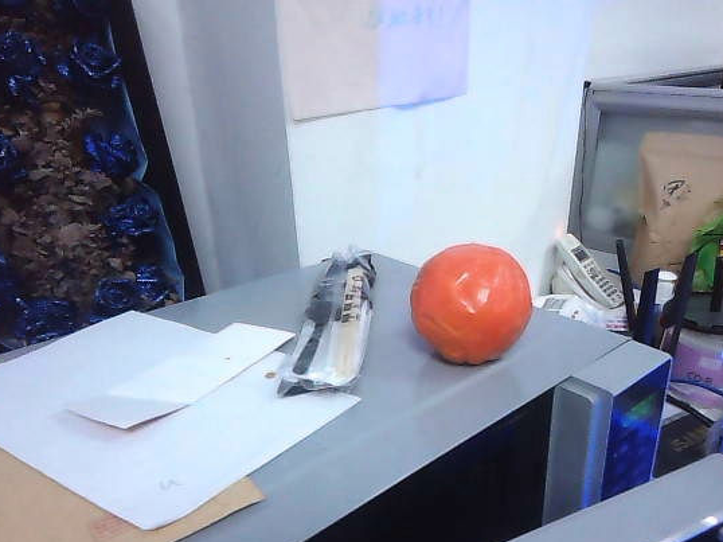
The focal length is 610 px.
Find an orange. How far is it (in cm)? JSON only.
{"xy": [472, 303], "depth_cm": 35.1}
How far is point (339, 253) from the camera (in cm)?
52.2
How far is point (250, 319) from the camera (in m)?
0.452
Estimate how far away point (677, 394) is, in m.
0.777
